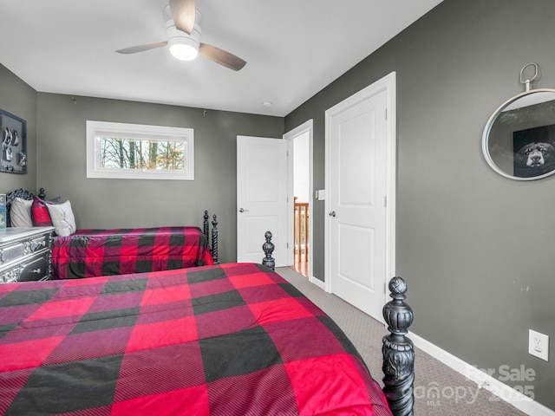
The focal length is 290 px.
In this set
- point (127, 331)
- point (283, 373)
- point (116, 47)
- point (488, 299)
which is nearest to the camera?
point (283, 373)

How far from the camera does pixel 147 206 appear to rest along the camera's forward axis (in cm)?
411

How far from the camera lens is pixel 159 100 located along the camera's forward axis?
3.96 meters

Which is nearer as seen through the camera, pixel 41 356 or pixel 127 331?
pixel 41 356

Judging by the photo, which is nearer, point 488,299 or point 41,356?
point 41,356

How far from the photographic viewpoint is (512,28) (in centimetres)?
161

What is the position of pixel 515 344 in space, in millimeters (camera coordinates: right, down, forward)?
(1314, 754, 1611)

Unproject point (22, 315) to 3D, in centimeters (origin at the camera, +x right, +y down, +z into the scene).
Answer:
(-94, 40, 107)

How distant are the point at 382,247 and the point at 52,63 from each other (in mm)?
3652

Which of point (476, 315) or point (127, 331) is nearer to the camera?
point (127, 331)

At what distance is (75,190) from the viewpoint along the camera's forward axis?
3.81 metres

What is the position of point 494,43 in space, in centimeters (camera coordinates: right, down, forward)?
(127, -96, 170)

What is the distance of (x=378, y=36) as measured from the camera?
2.42 metres

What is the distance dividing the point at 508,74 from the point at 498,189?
64cm

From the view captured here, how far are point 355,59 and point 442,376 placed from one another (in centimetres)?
269

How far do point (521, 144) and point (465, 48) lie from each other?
0.75m

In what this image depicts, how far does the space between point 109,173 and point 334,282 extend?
326cm

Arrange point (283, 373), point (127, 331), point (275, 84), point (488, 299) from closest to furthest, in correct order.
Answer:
point (283, 373), point (127, 331), point (488, 299), point (275, 84)

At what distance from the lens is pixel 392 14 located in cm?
213

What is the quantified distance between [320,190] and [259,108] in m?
1.64

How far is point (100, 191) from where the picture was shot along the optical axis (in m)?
3.91

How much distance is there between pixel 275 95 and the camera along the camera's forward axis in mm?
3820

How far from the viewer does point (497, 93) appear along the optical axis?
5.53ft
